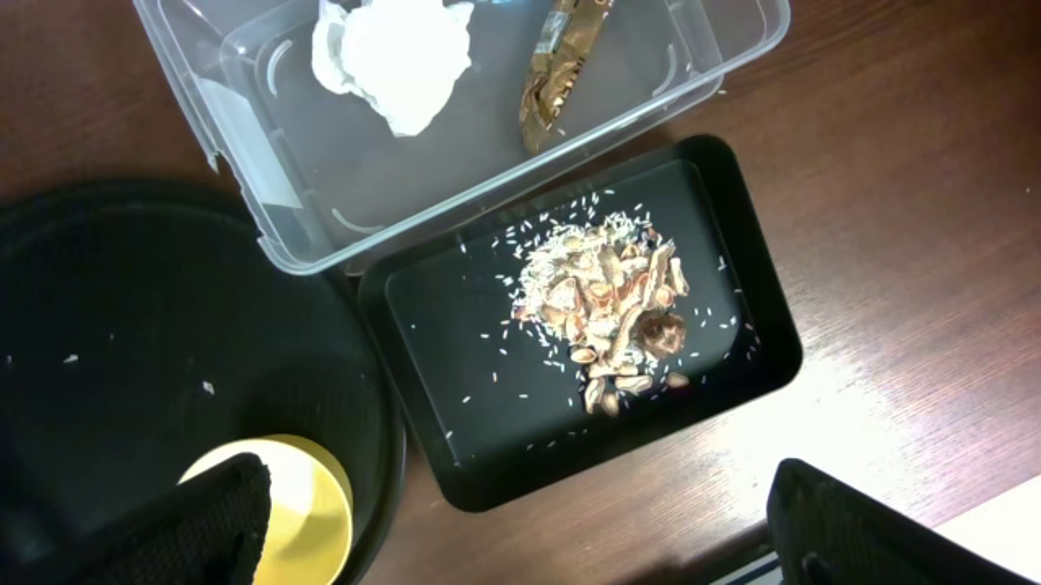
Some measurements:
Input: If the gold-brown wrapper were nudged slightly to the left from the camera's view, would the gold-brown wrapper and the white tissue end up closer together or further apart?
Output: closer together
Input: Keeping the white tissue visible while masking the gold-brown wrapper, from which side of the image should a card slide in: right or left?
Output: right
Input: Moving the yellow bowl at pixel [313, 498] away from the photo's centre by pulling: which side is the puller on, right or left?
Output: left
